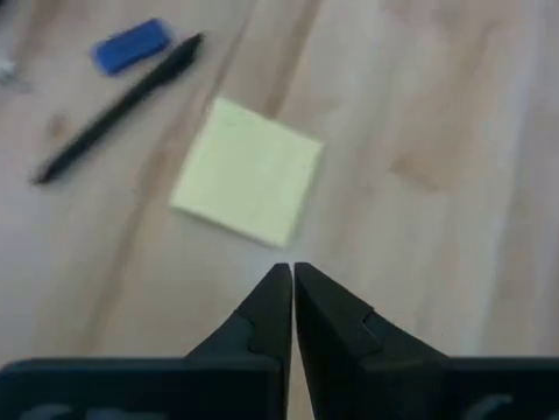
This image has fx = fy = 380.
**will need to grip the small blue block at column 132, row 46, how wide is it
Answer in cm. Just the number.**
2.2

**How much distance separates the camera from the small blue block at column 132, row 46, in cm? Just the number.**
24.3

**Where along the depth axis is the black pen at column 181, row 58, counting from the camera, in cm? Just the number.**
24.7

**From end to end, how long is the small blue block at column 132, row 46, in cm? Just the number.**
4.9

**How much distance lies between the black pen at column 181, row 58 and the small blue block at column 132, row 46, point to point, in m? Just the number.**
0.032

